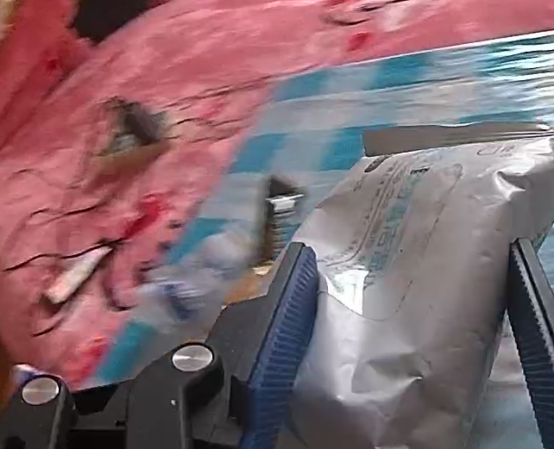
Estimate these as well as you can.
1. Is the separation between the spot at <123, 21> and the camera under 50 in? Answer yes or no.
no
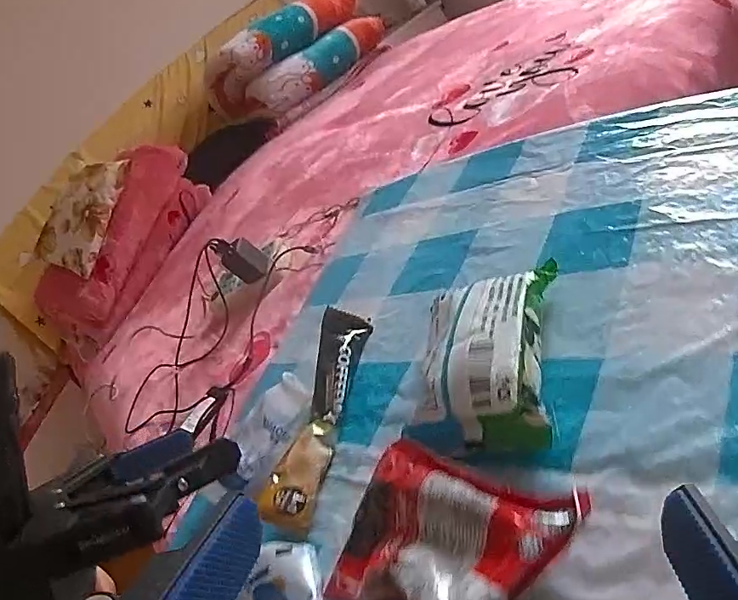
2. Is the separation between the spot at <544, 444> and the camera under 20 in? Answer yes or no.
yes
